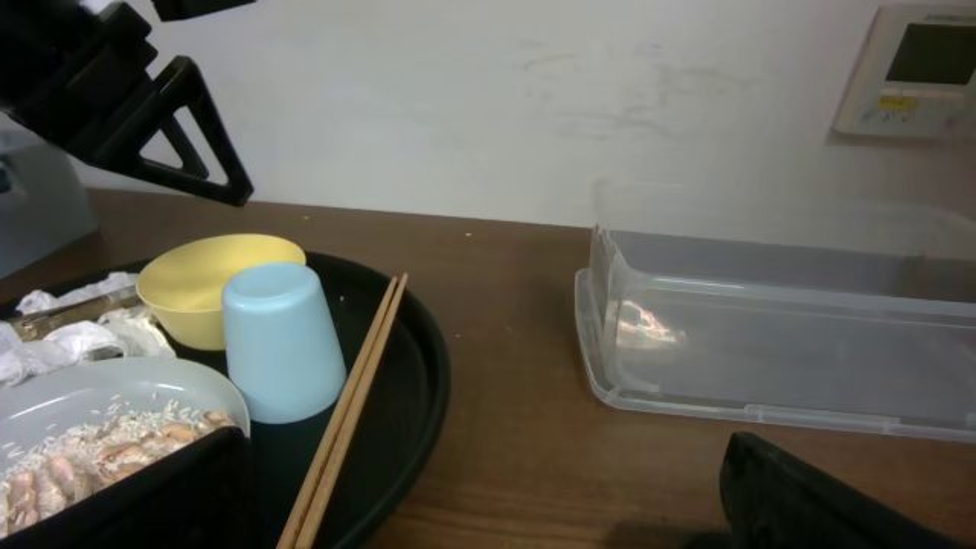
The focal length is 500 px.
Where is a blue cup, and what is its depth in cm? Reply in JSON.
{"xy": [285, 366], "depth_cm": 30.2}
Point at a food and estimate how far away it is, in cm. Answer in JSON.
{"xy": [80, 462], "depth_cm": 27.0}
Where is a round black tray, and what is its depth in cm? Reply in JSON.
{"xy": [401, 420], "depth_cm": 32.5}
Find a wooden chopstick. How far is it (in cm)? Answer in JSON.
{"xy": [299, 510], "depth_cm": 25.5}
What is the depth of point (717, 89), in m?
0.53
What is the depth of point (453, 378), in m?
0.37
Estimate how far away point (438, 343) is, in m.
0.37
